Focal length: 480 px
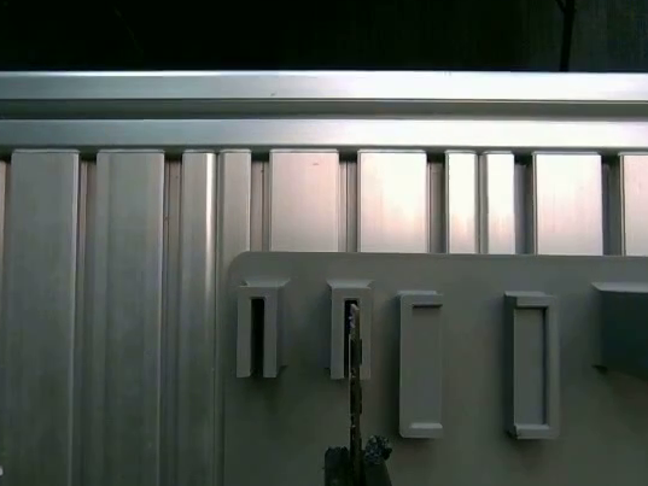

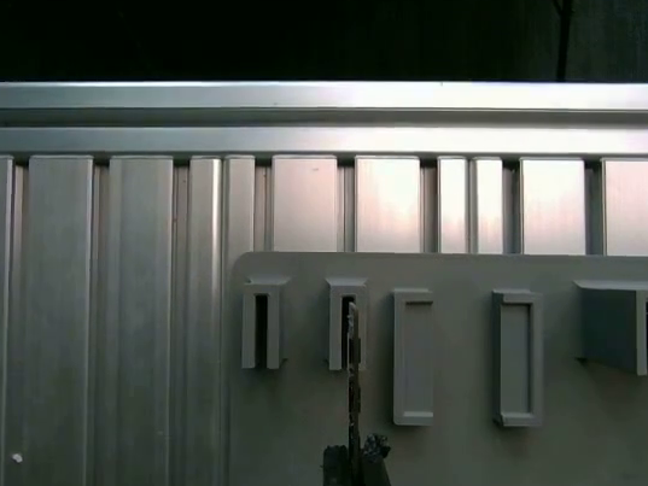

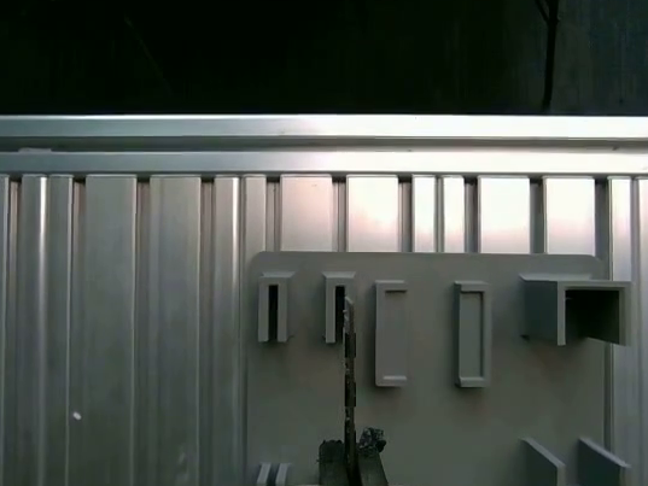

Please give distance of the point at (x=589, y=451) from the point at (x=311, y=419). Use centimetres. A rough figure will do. 16 centimeters
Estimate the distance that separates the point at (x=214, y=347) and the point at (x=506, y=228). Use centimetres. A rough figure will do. 19 centimeters
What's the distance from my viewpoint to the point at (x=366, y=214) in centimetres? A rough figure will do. 29 centimeters
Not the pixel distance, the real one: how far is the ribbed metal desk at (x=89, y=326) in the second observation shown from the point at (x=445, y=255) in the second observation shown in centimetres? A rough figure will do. 17 centimeters
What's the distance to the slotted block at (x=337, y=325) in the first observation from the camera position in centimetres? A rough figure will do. 18 centimeters
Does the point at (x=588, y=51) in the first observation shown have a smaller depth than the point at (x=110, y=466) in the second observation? no
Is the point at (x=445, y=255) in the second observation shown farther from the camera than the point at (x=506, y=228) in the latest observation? no
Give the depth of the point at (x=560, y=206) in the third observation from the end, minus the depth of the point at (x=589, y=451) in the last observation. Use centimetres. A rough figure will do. -5 centimeters
